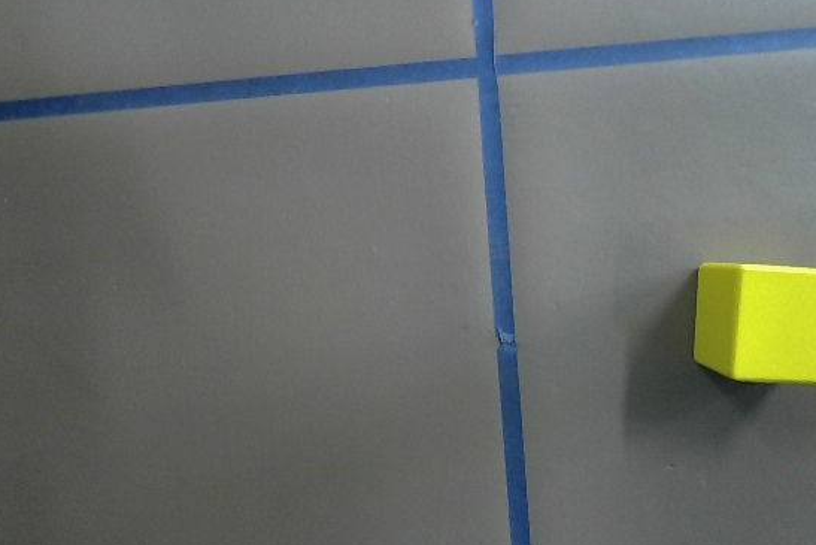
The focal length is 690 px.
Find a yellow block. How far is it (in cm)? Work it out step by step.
Location: (774, 324)
Edge pixels: (771, 381), (778, 266)
Size in the image = sqrt((778 - 771)^2 + (381 - 266)^2) = 115 px
Physical size ≈ 4.8 cm
Distance = focal length * physical size / size in the image = 690 * 4.8 / 115 = 28.8 cm
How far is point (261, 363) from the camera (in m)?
0.351
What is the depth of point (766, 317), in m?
0.290
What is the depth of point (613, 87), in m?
0.336
